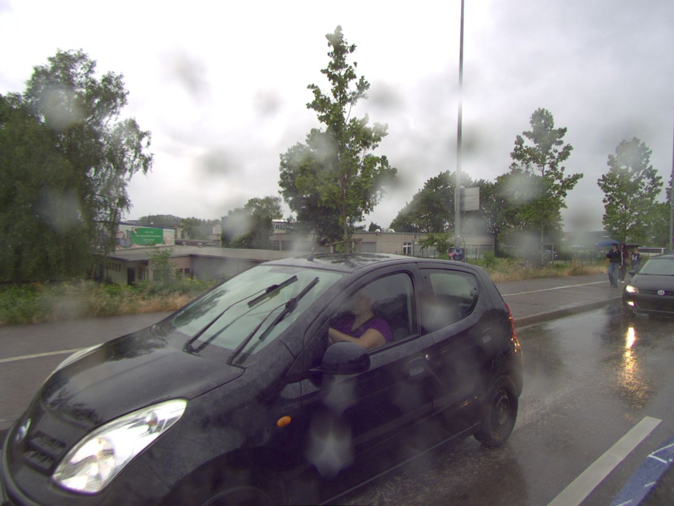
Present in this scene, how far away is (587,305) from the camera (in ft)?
36.3

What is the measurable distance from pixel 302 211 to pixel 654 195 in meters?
28.5

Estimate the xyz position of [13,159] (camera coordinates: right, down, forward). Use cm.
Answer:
(-2221, -615, 2804)

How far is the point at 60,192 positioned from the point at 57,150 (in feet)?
10.5

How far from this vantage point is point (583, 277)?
1865cm

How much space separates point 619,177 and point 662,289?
2359 centimetres

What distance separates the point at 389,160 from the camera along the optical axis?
1324cm

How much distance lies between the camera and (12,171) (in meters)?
28.1

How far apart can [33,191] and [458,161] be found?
27019mm

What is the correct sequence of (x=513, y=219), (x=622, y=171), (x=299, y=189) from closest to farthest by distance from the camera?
(x=299, y=189), (x=622, y=171), (x=513, y=219)

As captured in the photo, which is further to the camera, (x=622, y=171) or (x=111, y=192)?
(x=111, y=192)

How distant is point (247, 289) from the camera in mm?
3185

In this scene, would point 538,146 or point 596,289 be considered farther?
point 538,146

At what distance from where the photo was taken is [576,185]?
67.4 ft

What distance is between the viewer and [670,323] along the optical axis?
8925 mm

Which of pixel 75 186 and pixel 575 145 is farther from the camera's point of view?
pixel 75 186

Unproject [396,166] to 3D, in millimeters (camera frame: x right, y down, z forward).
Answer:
(1711, -2417, 12170)

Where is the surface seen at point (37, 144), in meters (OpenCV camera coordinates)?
(-21.00, -7.28, 28.64)

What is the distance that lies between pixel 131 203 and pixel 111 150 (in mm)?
4560

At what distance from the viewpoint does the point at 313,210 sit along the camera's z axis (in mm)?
40732

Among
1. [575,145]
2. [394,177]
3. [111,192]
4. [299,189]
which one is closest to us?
[394,177]

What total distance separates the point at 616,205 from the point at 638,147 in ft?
13.1

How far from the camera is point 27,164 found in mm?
25488
